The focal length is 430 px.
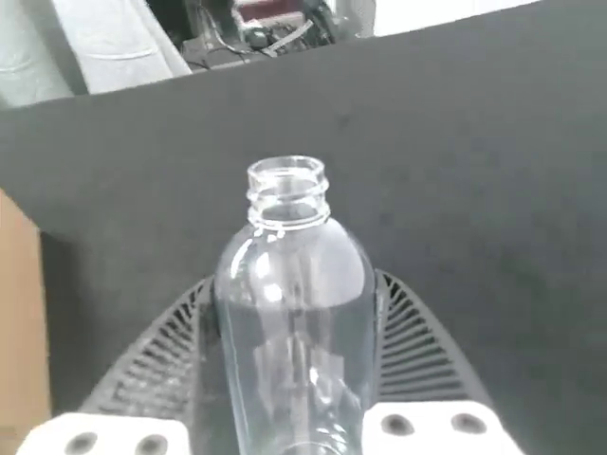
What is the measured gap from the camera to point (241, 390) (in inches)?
4.69

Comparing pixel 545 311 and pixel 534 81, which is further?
pixel 534 81

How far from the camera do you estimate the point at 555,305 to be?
0.254 meters

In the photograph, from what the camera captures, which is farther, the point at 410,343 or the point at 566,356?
the point at 566,356

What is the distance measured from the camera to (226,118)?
35.5cm

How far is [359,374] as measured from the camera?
0.117 metres

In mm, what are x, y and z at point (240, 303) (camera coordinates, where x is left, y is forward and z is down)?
(15, 112, 21)

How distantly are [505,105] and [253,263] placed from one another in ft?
1.007

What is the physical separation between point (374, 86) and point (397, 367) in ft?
1.015

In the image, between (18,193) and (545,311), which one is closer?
(545,311)

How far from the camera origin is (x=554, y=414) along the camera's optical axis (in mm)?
224

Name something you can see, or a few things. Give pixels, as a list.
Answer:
- white wall (426, 10)

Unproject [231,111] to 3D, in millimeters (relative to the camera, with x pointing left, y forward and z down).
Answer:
(55, 359, -93)

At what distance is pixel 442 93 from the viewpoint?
354 millimetres

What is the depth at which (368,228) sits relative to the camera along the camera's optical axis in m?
0.289

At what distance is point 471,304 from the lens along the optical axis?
0.843ft

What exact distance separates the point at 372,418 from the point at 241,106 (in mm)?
318

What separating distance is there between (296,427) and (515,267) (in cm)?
20.5
